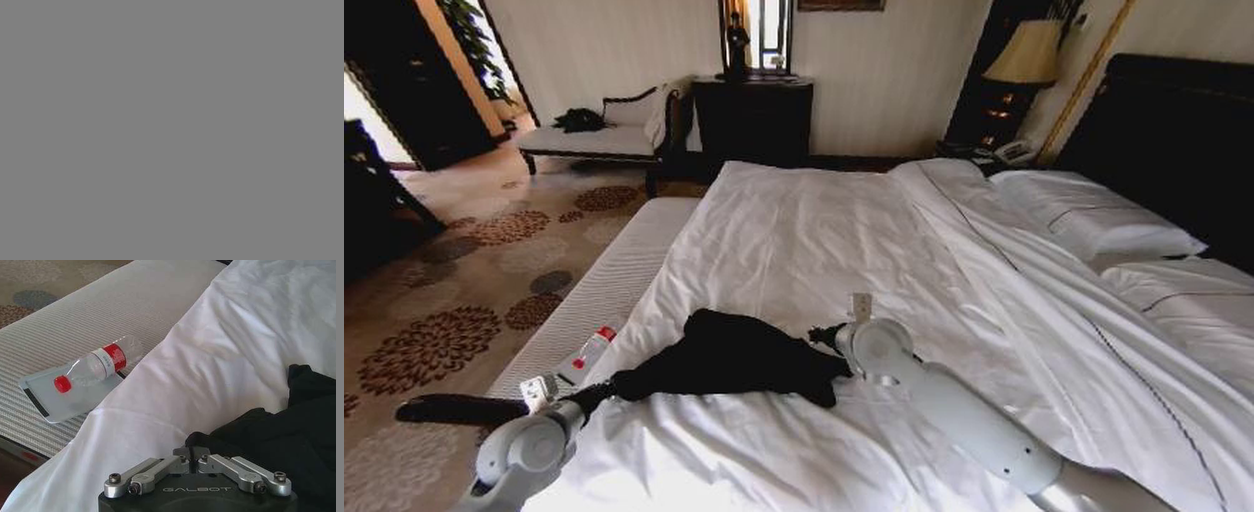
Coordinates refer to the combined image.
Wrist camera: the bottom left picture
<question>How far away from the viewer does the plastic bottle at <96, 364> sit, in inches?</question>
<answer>About 20.0 in.</answer>
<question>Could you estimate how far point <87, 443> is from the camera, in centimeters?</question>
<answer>It's 24.5 cm away.</answer>
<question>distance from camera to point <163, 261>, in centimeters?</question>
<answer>Looks like 118.7 cm.</answer>
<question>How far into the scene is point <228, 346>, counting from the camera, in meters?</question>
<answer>The depth is 0.420 m.</answer>
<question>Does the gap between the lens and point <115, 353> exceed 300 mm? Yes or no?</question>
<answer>yes</answer>
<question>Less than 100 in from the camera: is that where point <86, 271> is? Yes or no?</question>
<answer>yes</answer>
